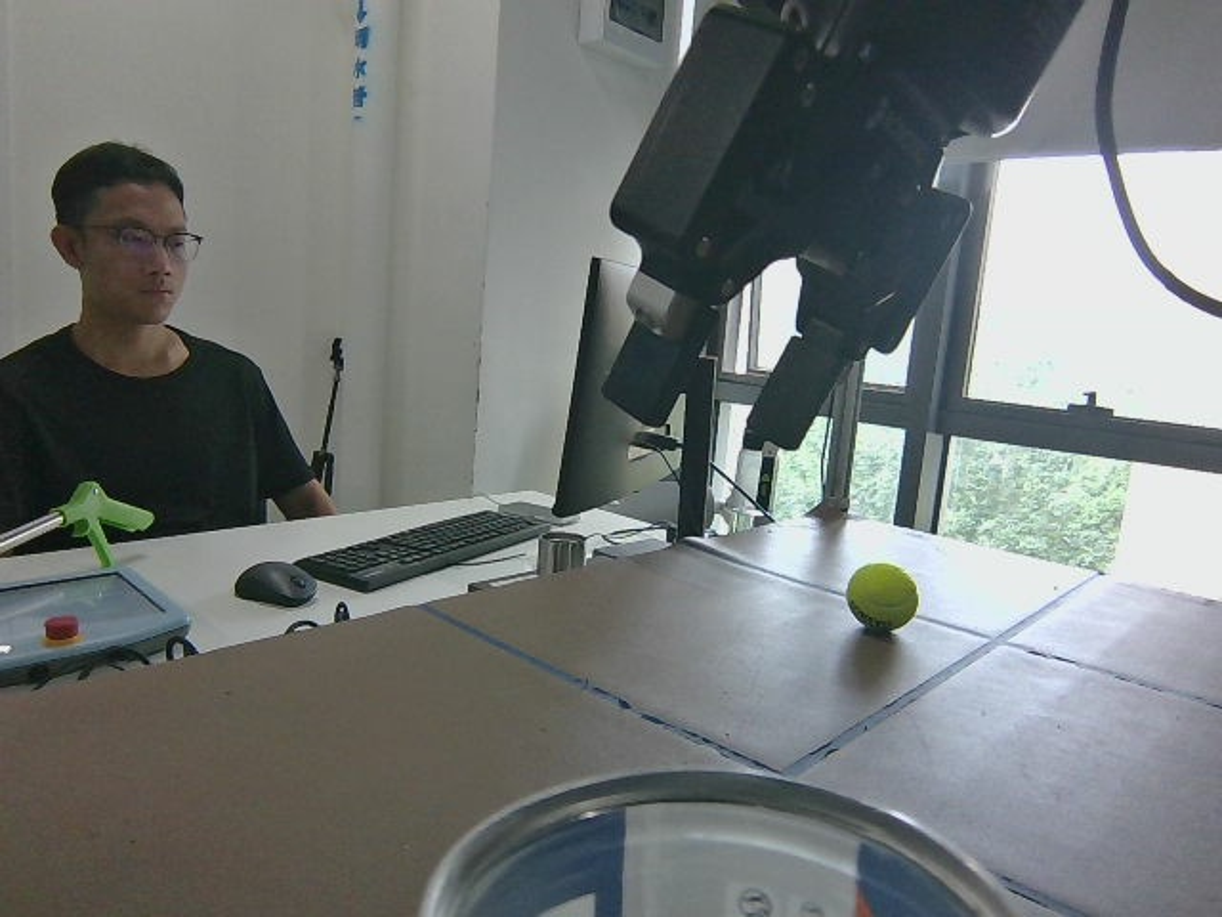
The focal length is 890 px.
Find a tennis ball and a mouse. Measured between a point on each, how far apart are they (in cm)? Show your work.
Tennis ball: pixel (881, 593), depth ≈ 84.8 cm
Mouse: pixel (273, 581), depth ≈ 110.5 cm
Difference across the image ≈ 67.7 cm
Depth difference = 110.5 − 84.8 = 25.7 cm
Total distance = √(difference across the image² + depth difference²) = √(67.7² + 25.7²) = 72.4 cm
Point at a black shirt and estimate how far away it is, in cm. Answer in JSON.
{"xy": [188, 444], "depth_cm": 146.9}
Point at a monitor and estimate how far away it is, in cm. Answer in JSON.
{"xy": [604, 469], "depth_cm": 117.0}
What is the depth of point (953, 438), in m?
2.699
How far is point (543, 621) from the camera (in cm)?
81.8
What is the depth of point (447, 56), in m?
2.410
